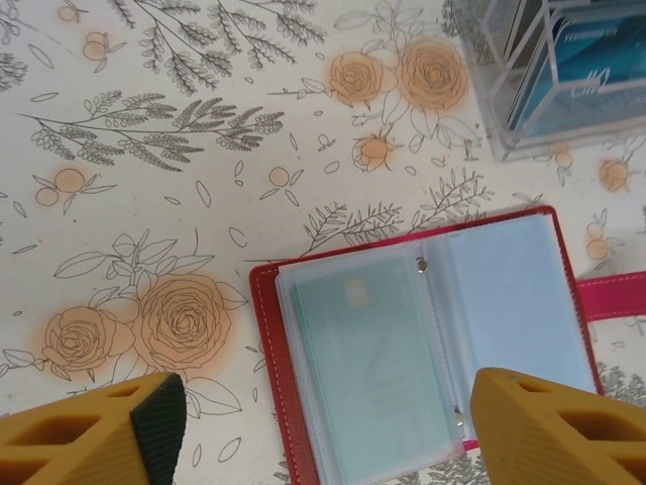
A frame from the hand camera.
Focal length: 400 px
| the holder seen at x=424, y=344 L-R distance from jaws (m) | right 0.044 |
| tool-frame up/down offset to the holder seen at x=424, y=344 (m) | down 0.045 |
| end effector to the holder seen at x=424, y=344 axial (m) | 0.072 |
